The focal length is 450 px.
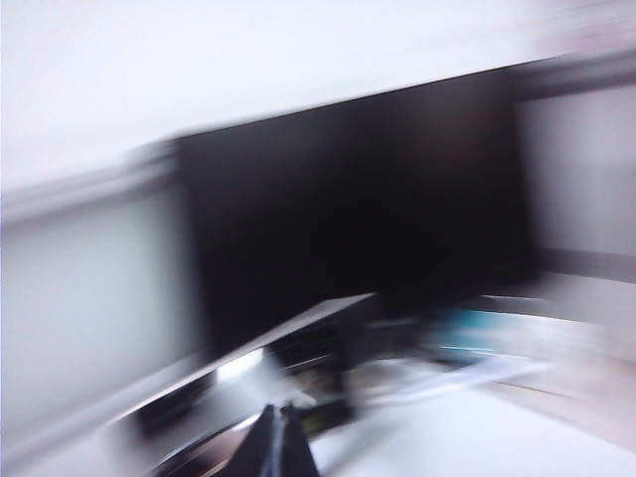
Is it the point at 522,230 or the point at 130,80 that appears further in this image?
the point at 522,230

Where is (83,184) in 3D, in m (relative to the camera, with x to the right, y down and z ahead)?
(-0.308, -0.070, 0.576)

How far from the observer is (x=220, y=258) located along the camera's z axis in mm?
587

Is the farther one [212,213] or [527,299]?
[527,299]

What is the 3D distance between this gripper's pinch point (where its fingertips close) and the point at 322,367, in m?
0.566

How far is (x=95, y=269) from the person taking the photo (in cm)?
60.3

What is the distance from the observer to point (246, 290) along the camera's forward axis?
0.603 m

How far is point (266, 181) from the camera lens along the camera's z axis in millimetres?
585

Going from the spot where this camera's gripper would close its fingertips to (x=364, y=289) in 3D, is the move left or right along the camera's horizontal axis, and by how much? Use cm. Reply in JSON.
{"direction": "right", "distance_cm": 6.3}

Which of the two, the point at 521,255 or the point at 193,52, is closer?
the point at 193,52

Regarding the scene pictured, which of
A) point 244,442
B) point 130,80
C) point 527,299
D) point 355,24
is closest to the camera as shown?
point 244,442

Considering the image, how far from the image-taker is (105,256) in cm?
60.7

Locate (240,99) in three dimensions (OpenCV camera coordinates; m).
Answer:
(-0.116, -0.190, 0.615)

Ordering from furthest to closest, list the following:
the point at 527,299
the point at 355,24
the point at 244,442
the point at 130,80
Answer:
1. the point at 527,299
2. the point at 355,24
3. the point at 130,80
4. the point at 244,442

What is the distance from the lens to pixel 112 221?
0.604 meters

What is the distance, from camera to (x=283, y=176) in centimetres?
58.9

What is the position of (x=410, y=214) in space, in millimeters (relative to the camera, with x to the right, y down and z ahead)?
(121, -37, 644)

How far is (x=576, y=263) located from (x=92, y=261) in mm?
791

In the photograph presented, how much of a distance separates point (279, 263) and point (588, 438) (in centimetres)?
40.3

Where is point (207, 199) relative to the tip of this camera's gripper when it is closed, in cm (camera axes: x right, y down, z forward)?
(-14.2, -8.9, 47.7)

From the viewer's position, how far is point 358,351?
0.695m

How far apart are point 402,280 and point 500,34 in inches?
17.51

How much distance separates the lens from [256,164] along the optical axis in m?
0.578

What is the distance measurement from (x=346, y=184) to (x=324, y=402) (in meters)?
0.300

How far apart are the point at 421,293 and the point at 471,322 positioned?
119mm

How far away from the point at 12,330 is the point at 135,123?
11.84 inches

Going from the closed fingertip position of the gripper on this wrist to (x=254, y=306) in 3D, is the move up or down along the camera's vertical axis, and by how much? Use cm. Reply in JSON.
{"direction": "down", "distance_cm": 5.3}
